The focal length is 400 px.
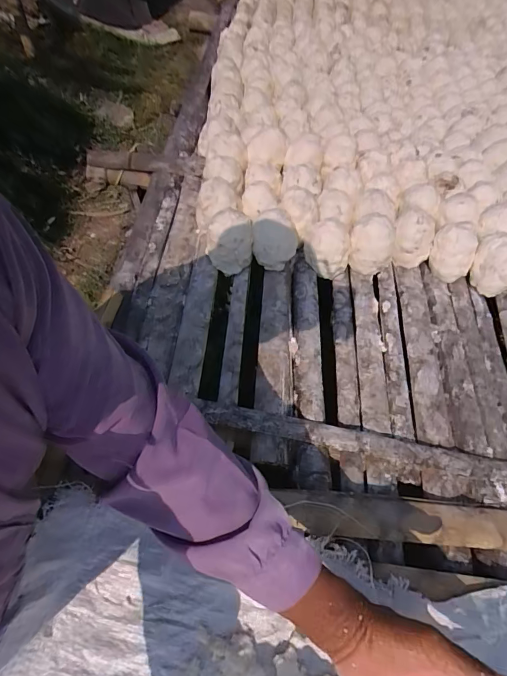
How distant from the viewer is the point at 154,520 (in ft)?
1.121

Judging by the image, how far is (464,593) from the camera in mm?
461

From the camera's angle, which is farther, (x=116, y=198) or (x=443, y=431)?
(x=116, y=198)

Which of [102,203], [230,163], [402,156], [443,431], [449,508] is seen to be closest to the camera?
[449,508]

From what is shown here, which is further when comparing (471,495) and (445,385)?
(445,385)

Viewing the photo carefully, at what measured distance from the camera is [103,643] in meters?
0.435

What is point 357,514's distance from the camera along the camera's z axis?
510 millimetres

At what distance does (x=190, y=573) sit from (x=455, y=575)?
317mm

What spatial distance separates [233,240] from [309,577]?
1.695ft

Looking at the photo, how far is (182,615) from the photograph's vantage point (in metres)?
0.448

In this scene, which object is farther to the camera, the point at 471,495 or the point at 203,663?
the point at 471,495

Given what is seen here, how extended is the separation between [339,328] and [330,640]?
0.468 meters

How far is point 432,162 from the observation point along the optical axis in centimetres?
87.4

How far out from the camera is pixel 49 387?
243mm

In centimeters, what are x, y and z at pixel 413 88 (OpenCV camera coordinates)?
(47.2, -73.8, 118.1)

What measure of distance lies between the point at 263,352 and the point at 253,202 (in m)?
0.298

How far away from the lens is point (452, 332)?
28.06 inches

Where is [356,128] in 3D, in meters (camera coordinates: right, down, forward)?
(0.237, -0.484, 0.922)

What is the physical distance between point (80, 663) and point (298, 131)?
0.938 meters

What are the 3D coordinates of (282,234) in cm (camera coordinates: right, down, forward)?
(5.0, -18.1, 69.8)

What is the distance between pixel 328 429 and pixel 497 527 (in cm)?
24.0

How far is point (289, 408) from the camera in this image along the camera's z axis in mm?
611

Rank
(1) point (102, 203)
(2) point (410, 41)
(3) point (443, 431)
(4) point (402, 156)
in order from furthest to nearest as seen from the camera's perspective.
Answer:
(1) point (102, 203) → (2) point (410, 41) → (4) point (402, 156) → (3) point (443, 431)
